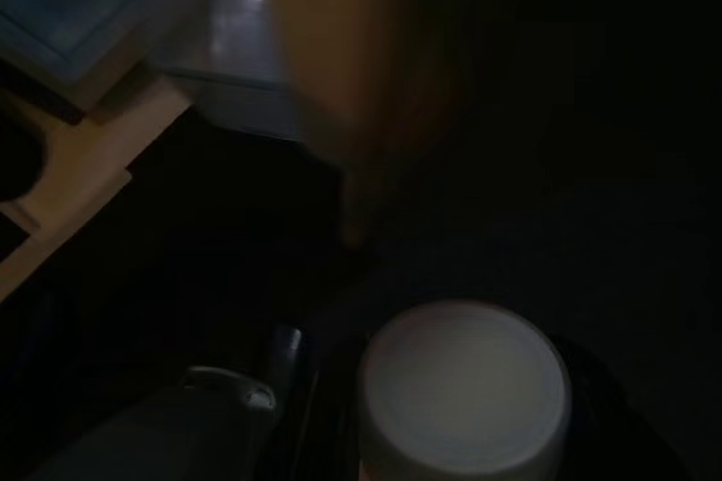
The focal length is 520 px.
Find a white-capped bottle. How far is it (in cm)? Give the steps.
Position in the image: (462, 407)
Endpoints: (361, 421), (568, 421)
Size in pixels = 568 − 361 = 207 px
True size ≈ 3.0 cm
Depth = focal length × true size ÷ size in pixels = 520 × 3.0 ÷ 207 = 7.5 cm
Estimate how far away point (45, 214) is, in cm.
50.1
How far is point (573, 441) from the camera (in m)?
0.08
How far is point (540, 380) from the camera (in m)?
0.08
